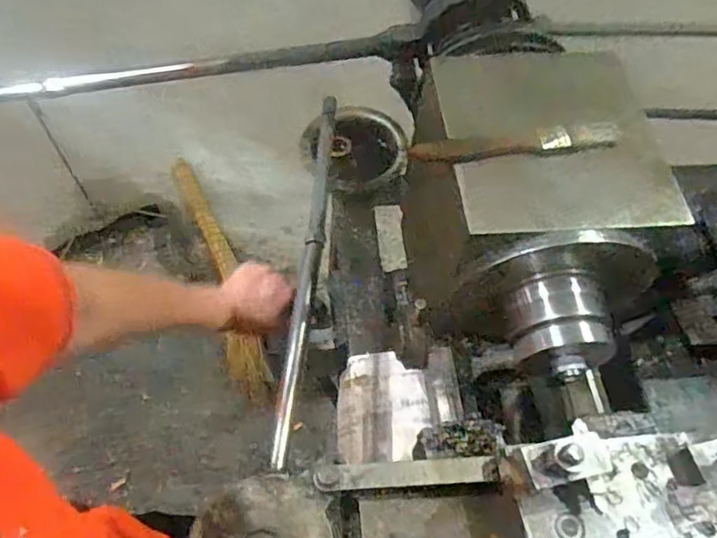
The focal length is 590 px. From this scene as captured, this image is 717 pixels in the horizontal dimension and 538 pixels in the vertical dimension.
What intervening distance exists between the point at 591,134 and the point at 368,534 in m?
0.330

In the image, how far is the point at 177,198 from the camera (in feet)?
5.553

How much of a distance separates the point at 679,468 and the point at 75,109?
6.137 ft

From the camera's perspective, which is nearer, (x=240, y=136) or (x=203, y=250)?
(x=203, y=250)

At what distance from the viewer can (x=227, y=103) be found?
1.758 m

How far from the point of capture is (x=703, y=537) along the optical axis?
1.323 feet

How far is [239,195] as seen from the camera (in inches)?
66.58

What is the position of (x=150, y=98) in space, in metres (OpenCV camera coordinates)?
(-0.636, -0.521, 1.765)

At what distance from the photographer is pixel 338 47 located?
592 mm

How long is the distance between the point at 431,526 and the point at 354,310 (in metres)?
0.329

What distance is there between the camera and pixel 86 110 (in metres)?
1.789

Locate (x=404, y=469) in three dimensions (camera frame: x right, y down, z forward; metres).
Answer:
(0.033, 0.146, 0.433)

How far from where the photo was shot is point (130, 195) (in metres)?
1.630

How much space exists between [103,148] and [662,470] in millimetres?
1848

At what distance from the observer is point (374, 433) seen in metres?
0.615

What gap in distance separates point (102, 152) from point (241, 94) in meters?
0.533

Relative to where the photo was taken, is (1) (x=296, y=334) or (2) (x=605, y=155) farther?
(1) (x=296, y=334)

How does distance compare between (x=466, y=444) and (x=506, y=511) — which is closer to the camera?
(x=506, y=511)

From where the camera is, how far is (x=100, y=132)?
180.2cm

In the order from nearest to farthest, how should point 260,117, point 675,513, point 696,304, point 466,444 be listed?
point 675,513 → point 466,444 → point 696,304 → point 260,117

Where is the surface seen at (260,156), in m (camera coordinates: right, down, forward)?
(-0.306, -0.351, 1.826)

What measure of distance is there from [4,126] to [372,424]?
4.113ft

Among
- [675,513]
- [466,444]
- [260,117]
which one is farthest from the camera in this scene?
[260,117]
